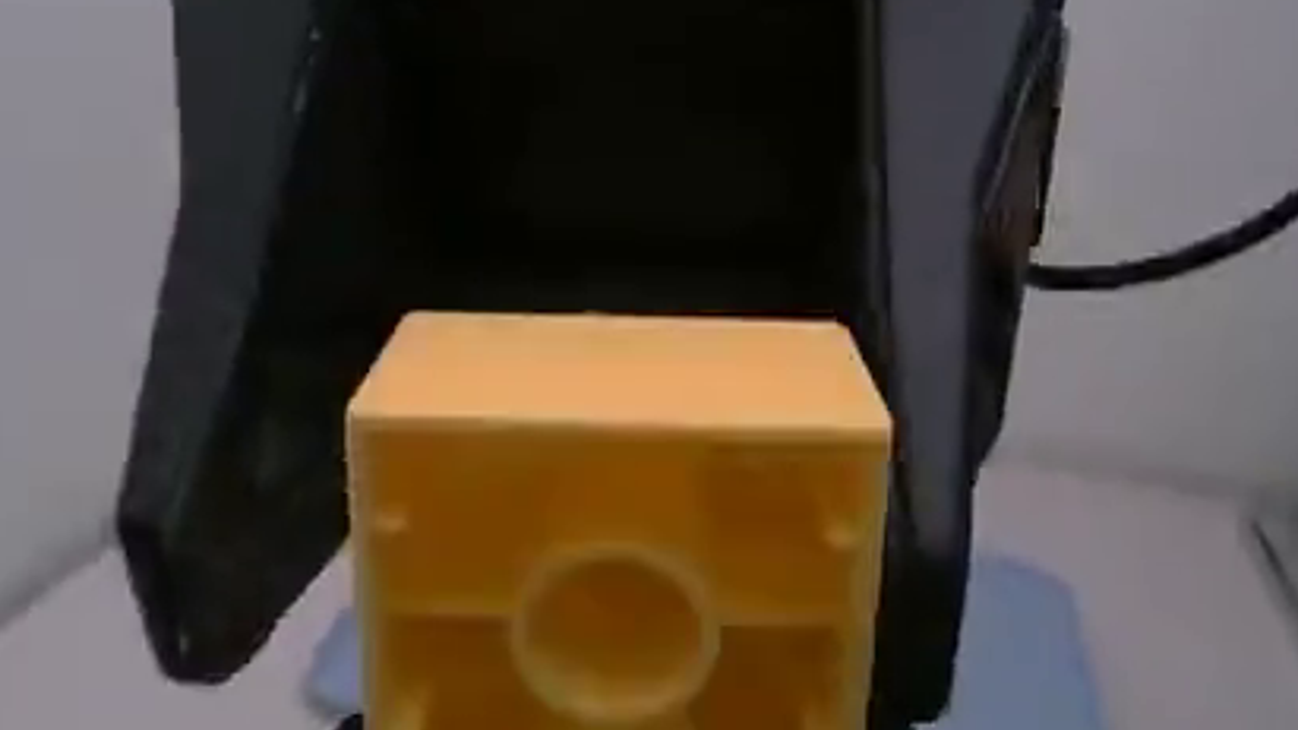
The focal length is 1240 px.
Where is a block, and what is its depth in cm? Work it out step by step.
Location: (623, 516)
Edge pixels: (368, 675), (867, 686)
Apparent span = √((867 - 368)² + (686 - 675)²) = 499 px
Actual span ≈ 3.1 cm
Depth = focal length · actual span / apparent span = 1240 · 3.1 / 499 = 7.7 cm
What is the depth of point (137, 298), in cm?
72.2
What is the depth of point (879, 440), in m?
0.07
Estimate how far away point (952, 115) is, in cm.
10.1
